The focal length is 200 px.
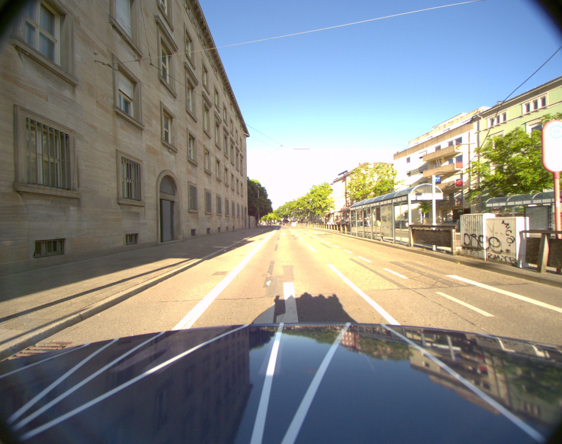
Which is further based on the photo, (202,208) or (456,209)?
(456,209)

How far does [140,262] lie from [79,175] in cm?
383

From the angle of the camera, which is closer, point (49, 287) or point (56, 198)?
point (49, 287)

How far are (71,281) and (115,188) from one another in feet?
16.2

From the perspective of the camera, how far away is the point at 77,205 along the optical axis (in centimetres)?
715

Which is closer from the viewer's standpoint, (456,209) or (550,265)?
(550,265)

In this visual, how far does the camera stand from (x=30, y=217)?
582cm

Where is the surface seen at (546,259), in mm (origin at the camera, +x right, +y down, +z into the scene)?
(6205, 824, 4631)

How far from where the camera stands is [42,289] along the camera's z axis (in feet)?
15.5

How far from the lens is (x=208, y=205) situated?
63.4 feet

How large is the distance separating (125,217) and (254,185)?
47.6m

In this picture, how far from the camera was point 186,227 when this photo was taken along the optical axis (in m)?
15.0

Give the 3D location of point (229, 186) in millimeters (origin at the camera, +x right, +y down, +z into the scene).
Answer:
(-7243, -5186, 27006)

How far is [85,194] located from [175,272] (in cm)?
484

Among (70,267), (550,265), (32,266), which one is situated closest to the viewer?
(550,265)

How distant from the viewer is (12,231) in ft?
17.8

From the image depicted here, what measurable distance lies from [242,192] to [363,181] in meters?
28.5

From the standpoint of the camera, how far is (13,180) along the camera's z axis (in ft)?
17.9

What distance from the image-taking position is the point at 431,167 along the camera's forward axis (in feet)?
114

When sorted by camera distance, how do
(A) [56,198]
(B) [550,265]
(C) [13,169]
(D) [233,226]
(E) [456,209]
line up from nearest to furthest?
1. (B) [550,265]
2. (C) [13,169]
3. (A) [56,198]
4. (D) [233,226]
5. (E) [456,209]

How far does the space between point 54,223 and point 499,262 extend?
1365 cm

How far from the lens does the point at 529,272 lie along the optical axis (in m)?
5.22

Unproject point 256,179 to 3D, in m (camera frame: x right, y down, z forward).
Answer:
(-7.93, -13.82, 61.62)
